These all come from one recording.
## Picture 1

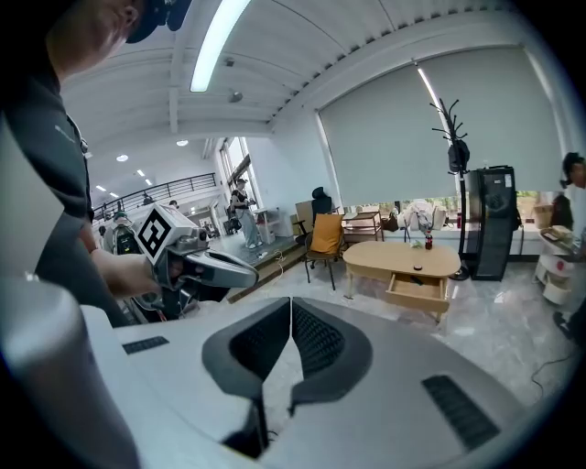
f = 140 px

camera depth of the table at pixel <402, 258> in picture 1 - 94 cm
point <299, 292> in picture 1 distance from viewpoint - 165 cm
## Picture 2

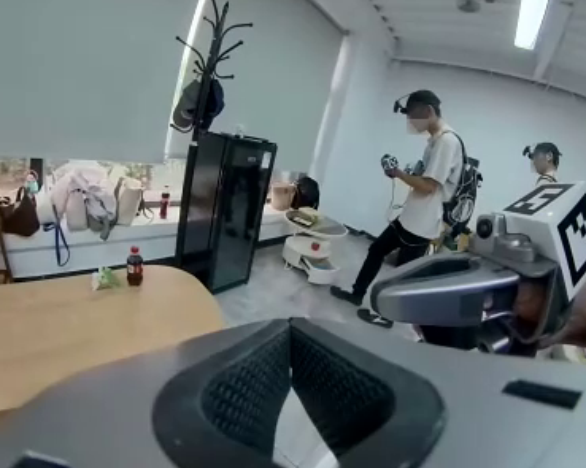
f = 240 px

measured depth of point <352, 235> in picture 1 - 190 cm
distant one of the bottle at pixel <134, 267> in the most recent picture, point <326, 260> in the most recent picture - Point <326, 260> in the most recent picture
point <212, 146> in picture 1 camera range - 575 cm
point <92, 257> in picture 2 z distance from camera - 124 cm
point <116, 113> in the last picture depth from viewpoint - 115 cm
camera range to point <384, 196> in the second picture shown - 323 cm
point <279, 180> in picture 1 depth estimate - 314 cm
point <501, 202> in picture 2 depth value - 241 cm
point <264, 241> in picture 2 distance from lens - 247 cm
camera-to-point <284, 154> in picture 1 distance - 274 cm
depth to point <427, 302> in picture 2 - 15 cm
